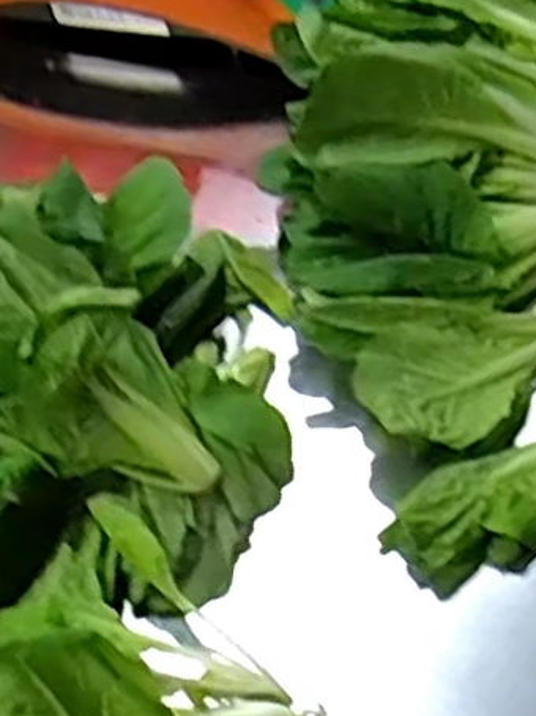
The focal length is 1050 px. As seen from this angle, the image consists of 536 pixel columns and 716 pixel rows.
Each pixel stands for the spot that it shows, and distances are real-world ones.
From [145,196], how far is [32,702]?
25.7cm

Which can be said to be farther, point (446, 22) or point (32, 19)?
point (32, 19)

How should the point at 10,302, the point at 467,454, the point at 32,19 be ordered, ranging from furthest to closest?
the point at 32,19 → the point at 467,454 → the point at 10,302

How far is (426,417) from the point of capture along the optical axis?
524mm

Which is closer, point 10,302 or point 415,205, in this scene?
point 10,302

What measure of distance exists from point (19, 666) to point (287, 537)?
34.23 inches

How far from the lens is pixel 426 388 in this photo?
537mm

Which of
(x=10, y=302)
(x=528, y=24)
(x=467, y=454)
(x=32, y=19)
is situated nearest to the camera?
(x=10, y=302)

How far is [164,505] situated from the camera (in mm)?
519

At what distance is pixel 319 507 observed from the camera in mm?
1217

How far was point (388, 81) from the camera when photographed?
54.2cm

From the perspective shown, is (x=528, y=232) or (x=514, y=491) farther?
(x=528, y=232)

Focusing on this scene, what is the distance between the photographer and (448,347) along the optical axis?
546mm

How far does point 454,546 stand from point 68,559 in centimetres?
18.0

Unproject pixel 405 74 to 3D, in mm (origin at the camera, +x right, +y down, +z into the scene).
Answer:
(72, -148, 539)

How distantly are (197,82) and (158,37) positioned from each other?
1.58 inches

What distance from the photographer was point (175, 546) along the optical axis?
51.5 centimetres

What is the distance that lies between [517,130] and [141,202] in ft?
0.694

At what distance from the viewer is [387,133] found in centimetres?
55.8

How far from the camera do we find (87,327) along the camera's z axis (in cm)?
45.7

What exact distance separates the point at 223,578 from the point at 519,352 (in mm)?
190

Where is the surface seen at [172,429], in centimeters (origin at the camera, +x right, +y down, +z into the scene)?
(-4.4, 3.3, 51.0)

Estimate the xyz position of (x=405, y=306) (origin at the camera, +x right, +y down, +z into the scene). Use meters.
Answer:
(0.071, -0.026, 0.534)
